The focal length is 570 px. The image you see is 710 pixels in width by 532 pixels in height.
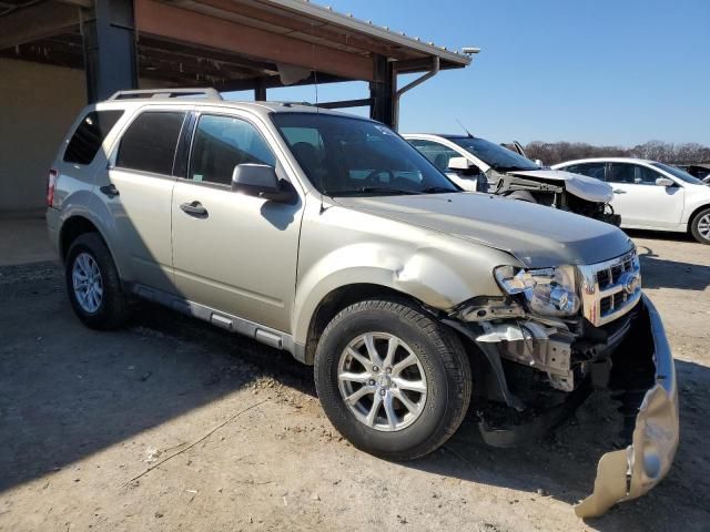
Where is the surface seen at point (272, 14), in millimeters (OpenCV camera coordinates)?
(-1266, -3849, 8672)

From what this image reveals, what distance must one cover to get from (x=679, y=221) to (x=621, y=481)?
10.6 m

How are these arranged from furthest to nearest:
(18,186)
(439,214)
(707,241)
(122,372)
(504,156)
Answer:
1. (18,186)
2. (707,241)
3. (504,156)
4. (122,372)
5. (439,214)

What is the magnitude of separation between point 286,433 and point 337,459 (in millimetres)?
402

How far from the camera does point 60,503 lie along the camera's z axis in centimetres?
262

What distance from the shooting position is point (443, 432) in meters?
2.81

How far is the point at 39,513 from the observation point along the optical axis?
2539mm

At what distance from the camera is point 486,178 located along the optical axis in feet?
22.8

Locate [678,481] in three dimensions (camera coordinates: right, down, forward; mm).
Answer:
(1684, 1123, 2947)

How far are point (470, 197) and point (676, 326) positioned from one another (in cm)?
307

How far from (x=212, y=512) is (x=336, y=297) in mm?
1269

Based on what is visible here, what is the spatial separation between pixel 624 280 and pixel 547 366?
85 cm

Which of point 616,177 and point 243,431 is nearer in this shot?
point 243,431

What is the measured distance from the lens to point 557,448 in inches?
128

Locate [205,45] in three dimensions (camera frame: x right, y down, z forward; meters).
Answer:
(-2.30, -3.39, 8.71)

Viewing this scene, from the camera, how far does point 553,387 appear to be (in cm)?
270

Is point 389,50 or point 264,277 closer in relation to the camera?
point 264,277

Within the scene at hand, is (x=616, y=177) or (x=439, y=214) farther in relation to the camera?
(x=616, y=177)

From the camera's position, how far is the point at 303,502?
2684mm

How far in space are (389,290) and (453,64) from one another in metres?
10.2

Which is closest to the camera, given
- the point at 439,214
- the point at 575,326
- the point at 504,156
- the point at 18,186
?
the point at 575,326

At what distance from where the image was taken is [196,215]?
3842 mm

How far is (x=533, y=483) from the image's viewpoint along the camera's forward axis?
2908mm
